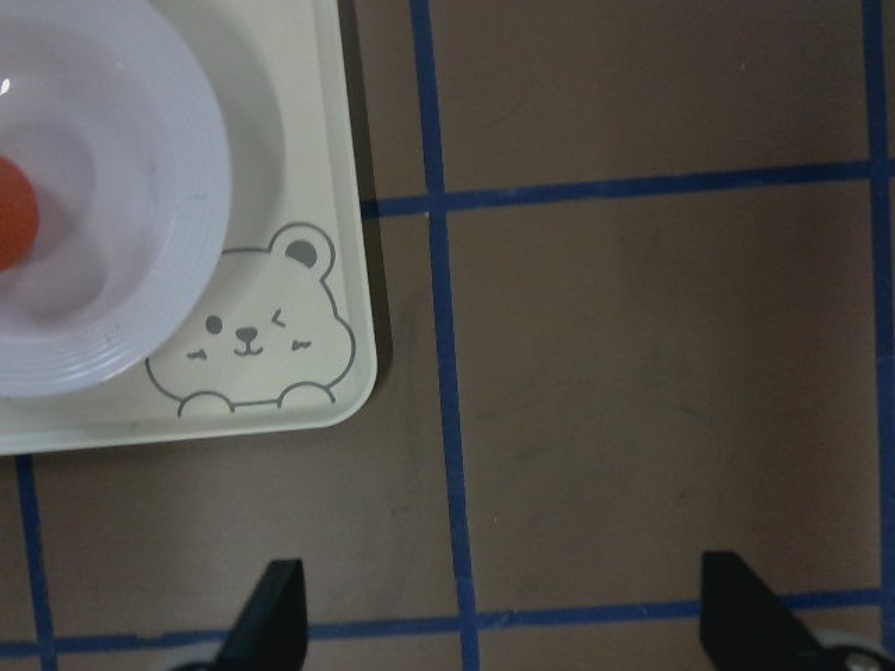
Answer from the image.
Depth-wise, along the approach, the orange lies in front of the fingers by 187 millimeters.
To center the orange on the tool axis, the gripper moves 238 millimeters to the left and 116 millimeters up.
